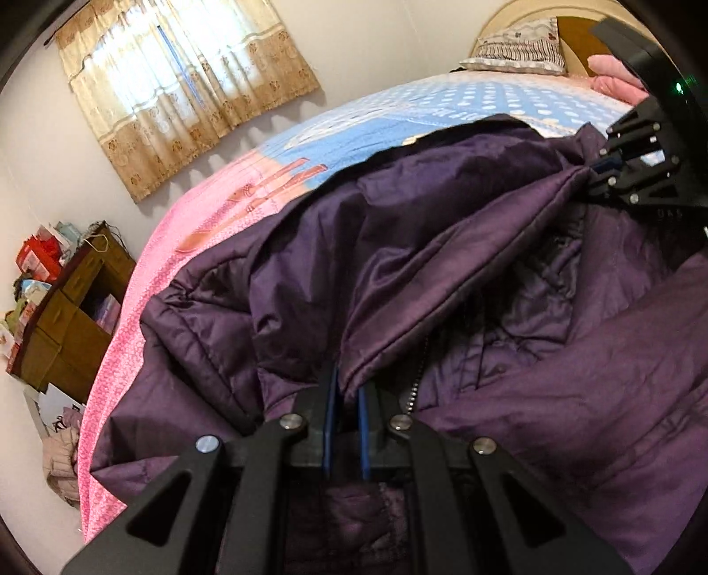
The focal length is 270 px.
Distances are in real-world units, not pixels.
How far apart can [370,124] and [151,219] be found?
1812 mm

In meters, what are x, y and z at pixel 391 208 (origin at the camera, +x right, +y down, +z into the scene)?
(0.021, -0.045, 0.123)

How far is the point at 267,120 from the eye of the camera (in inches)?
58.04

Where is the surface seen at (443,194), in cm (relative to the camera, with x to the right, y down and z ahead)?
(4.7, -5.3, 11.9)

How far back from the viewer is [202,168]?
149.6 cm

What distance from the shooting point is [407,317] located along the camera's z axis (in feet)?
0.344

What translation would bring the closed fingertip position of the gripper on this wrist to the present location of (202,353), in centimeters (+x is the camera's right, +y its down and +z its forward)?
(-7.9, -0.7, 0.0)

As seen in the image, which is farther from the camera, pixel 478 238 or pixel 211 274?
pixel 211 274

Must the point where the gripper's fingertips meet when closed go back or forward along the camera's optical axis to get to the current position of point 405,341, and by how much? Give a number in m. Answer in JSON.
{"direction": "back", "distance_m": 0.029}

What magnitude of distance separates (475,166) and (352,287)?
9.2 centimetres

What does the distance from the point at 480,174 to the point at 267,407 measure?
16.2 cm

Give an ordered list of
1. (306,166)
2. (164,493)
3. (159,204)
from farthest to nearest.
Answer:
(159,204), (306,166), (164,493)

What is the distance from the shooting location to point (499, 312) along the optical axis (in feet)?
0.409

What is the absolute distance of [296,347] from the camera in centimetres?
12.4

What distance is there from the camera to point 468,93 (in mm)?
516

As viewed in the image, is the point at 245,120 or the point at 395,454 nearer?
the point at 395,454

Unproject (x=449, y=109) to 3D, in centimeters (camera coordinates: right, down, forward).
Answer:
(21.4, -40.1, 42.9)

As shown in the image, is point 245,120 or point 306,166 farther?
point 245,120

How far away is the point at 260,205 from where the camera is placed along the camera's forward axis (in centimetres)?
36.9

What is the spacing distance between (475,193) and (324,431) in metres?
0.127

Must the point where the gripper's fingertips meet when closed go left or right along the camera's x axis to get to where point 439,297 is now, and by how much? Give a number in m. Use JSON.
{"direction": "right", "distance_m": 0.037}

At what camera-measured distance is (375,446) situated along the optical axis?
0.069 meters

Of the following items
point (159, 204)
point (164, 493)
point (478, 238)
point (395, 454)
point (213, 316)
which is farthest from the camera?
point (159, 204)

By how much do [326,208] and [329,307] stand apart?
0.049m

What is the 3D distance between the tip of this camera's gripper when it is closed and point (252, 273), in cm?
7.0

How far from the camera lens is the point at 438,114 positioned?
422 millimetres

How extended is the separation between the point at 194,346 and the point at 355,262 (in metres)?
0.098
